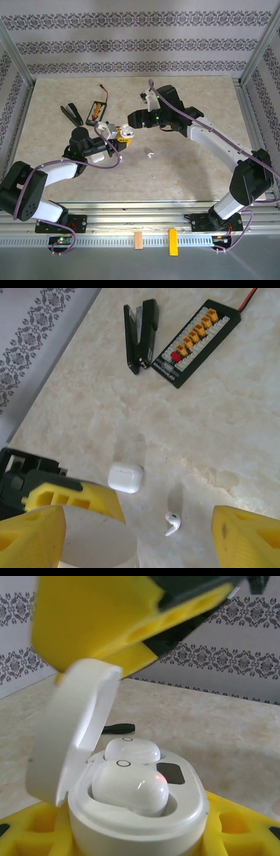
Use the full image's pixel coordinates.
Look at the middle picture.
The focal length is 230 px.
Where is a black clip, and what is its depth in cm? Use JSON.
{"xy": [141, 334], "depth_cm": 42.2}
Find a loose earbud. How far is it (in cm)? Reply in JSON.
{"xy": [172, 522], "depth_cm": 30.0}
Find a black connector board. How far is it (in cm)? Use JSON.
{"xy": [195, 340], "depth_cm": 36.3}
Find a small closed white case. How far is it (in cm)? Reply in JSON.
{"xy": [125, 477], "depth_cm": 35.2}
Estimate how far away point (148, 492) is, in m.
0.35
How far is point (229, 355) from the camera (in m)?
0.34
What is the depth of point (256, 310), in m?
0.34
